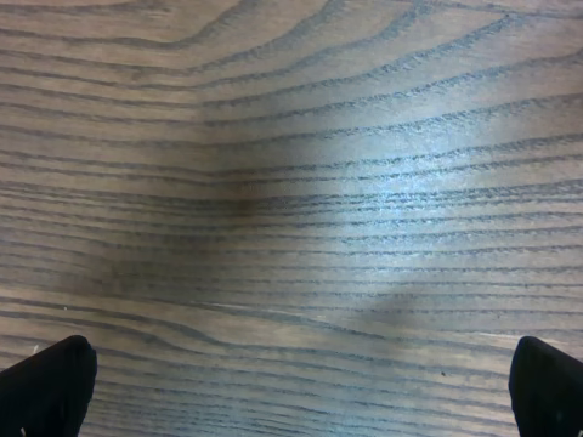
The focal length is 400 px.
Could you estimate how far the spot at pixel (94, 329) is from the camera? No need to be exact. 153 mm
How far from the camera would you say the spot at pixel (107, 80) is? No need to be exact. 150 mm
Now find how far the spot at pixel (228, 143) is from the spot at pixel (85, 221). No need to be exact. 63 mm
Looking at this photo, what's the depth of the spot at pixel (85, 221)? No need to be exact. 152 mm
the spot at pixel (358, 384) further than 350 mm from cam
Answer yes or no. No
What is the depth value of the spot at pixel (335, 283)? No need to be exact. 150 mm
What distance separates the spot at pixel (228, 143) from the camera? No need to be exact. 149 mm
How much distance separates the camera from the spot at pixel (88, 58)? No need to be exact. 150 mm
